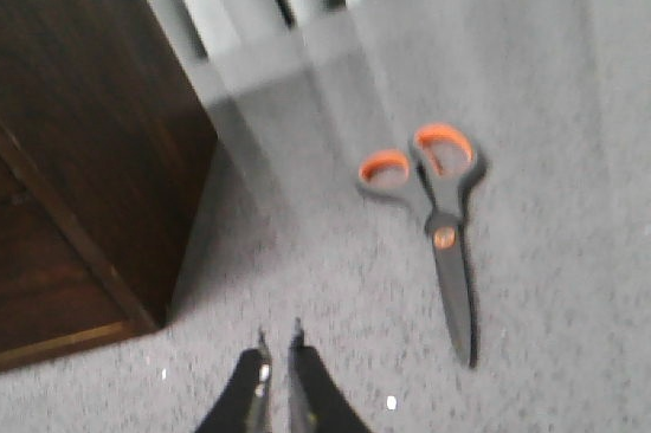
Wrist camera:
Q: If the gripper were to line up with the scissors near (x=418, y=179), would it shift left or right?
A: Right, that's it.
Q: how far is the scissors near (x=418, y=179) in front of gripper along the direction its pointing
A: Roughly 0.242 m.
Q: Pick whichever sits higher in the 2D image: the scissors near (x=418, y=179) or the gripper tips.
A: The scissors near (x=418, y=179) is higher in the 2D image.
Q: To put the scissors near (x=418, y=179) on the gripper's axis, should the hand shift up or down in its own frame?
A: You'd move down.
